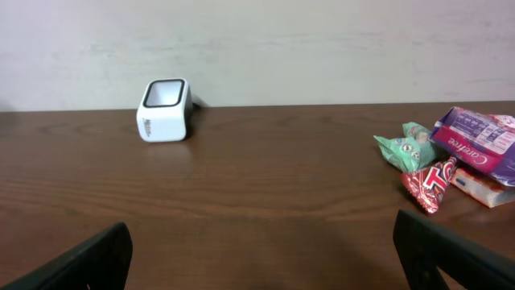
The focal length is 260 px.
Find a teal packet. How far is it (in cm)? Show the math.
Pixel: (410, 152)
Edge pixels: (385, 157), (428, 138)
Apparent size = √((428 - 385)² + (157 - 138)²) = 47 px
True size ≈ 6.5 cm
Depth = focal length · true size / apparent size = 260 · 6.5 / 47 = 36.0 cm
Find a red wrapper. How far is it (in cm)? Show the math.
Pixel: (426, 181)
Edge pixels: (427, 166), (439, 202)
Apparent size = √((439 - 427)² + (202 - 166)²) = 38 px
True size ≈ 4.3 cm
Depth = focal length · true size / apparent size = 260 · 4.3 / 38 = 29.4 cm
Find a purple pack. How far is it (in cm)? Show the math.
Pixel: (475, 135)
Edge pixels: (469, 164), (497, 115)
Apparent size = √((497 - 469)² + (164 - 115)²) = 56 px
True size ≈ 6.3 cm
Depth = focal length · true size / apparent size = 260 · 6.3 / 56 = 29.2 cm
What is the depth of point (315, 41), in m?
0.536
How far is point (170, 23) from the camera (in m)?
0.541
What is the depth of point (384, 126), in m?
0.508
